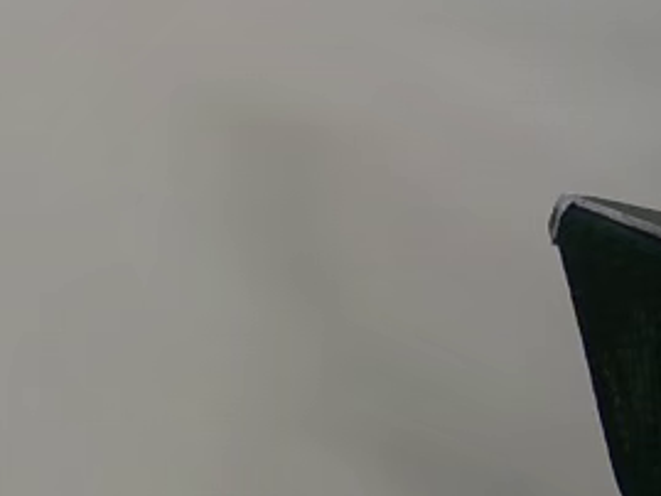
> The point at [595, 212] — depth?
approximately 99mm
> depth from camera for the point at [627, 418]
approximately 91mm
> Compute the norm of the vector from the point at [627, 418] to the point at [635, 254].
approximately 15mm
> How far does the camera sit from the point at [635, 254]?
approximately 90mm
> If you measured straight from the point at [595, 212] to the point at [659, 310] with a ruler, what would you get?
approximately 16mm
